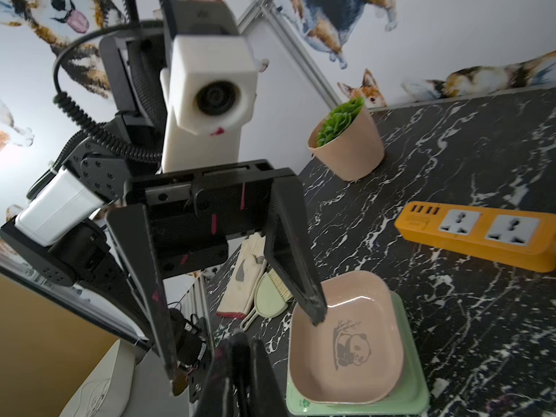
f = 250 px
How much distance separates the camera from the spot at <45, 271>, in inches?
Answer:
approx. 12.4 inches
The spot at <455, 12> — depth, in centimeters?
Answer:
approx. 45.9 centimeters
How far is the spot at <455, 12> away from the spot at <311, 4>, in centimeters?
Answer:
approx. 32.6 centimeters
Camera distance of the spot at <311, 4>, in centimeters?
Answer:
approx. 63.9 centimeters
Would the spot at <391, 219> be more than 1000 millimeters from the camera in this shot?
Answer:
no
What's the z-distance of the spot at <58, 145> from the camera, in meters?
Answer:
approx. 0.617 meters
